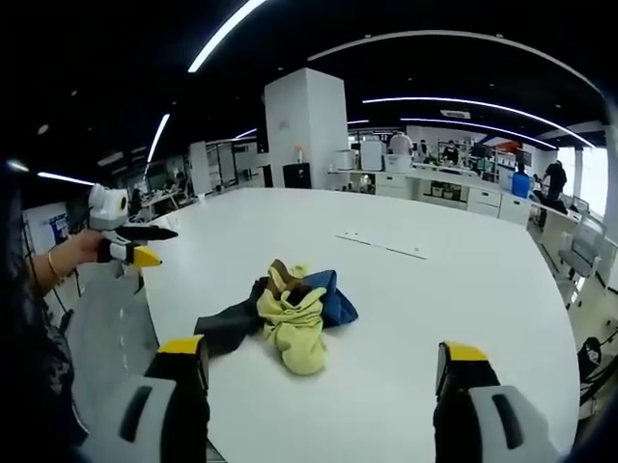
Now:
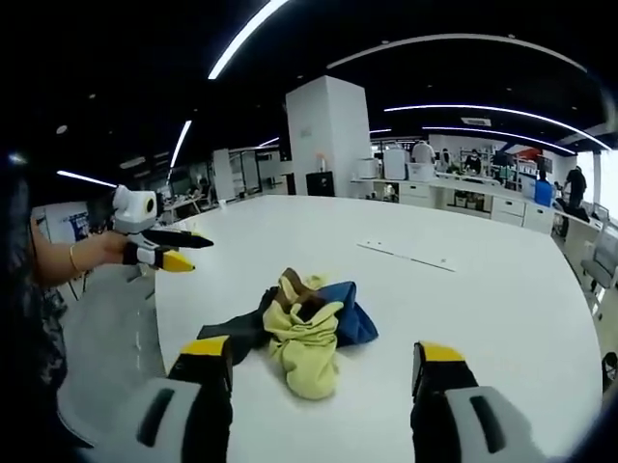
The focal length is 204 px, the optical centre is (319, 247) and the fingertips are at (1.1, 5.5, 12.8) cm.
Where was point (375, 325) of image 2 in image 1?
[354, 307]
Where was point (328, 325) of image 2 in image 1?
[314, 308]
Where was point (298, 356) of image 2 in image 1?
[291, 336]
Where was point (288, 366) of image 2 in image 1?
[282, 346]
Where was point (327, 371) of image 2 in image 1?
[316, 349]
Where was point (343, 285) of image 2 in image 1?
[325, 273]
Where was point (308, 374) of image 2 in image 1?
[301, 352]
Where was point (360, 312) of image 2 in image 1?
[341, 296]
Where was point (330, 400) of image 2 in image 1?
[321, 375]
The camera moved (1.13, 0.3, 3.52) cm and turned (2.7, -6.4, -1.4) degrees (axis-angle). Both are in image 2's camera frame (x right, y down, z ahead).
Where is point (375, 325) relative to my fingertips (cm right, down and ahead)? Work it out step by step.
Same point in image 1: (354, 307)
Lens distortion: small
With the camera's turn undone = (354, 307) rotated by (-2.7, 6.4, 1.4) degrees = (377, 320)
Parallax in y = 320 - 325 = -5 px, too small to triangulate
Depth: about 30.1 cm
Right of the camera: about 9.0 cm
Down from the camera: about 12.5 cm
From the fingertips = (right, down, depth) - fingertips = (9.0, 12.5, 30.1) - (1.1, 5.5, 12.8) = (7.9, 7.0, 17.3) cm
If I closed now, would that point be between the fingertips? no
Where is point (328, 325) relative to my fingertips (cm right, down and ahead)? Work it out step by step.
Same point in image 1: (314, 308)
Lens distortion: small
With the camera's turn undone = (314, 308) rotated by (-2.7, 6.4, 1.4) degrees = (335, 319)
Parallax in x = 335 - 328 = 7 px, too small to triangulate
Depth: about 25.2 cm
Right of the camera: about 1.3 cm
Down from the camera: about 10.2 cm
From the fingertips = (right, down, depth) - fingertips = (1.3, 10.2, 25.2) - (1.1, 5.5, 12.8) = (0.2, 4.7, 12.4) cm
If I closed now, would that point be between the fingertips? no
